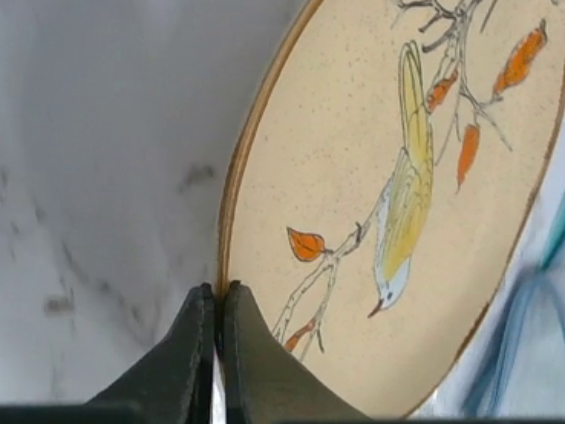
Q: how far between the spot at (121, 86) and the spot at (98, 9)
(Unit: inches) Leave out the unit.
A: 0.9
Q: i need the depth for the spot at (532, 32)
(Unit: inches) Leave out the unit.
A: 9.1
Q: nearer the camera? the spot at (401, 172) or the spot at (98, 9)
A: spot at (98, 9)
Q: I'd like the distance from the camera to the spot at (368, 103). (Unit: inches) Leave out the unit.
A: 7.2
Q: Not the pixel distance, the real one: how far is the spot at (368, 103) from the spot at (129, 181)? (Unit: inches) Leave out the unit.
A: 3.1
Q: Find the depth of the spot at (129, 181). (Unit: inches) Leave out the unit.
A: 7.4
